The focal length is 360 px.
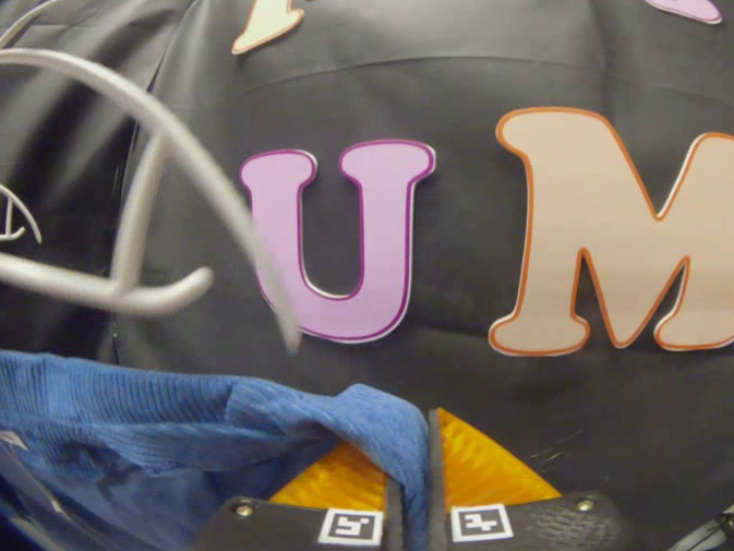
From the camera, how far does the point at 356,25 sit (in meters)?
0.40

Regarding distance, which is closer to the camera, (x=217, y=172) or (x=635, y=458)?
(x=635, y=458)

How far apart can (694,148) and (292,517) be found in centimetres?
47.4

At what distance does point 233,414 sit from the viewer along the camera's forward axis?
124mm

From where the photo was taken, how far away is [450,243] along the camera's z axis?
37.9cm

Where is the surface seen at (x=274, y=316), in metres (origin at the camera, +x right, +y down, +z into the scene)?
(-0.141, 0.071, 0.508)

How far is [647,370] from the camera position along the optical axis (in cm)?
30.2

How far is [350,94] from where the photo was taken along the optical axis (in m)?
0.40

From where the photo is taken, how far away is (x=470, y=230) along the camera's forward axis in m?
0.36

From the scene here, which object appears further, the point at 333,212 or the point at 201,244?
the point at 201,244

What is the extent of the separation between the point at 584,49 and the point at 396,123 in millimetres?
271

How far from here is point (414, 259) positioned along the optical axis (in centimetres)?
40.2

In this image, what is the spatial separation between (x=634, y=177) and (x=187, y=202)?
664 millimetres

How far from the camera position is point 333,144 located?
421mm

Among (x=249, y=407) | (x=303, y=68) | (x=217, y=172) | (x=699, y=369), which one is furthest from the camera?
(x=217, y=172)

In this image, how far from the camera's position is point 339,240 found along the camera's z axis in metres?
0.45

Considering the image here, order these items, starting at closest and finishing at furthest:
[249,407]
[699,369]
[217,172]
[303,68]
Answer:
[249,407] → [699,369] → [303,68] → [217,172]

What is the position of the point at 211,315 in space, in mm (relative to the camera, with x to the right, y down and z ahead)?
(-264, 77, 540)

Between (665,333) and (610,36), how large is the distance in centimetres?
44.1

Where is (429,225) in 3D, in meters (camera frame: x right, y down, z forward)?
(0.070, -0.065, 0.387)

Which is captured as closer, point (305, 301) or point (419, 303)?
point (419, 303)

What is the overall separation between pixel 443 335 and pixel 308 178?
28.7 centimetres

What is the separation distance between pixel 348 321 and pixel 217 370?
26.8 centimetres
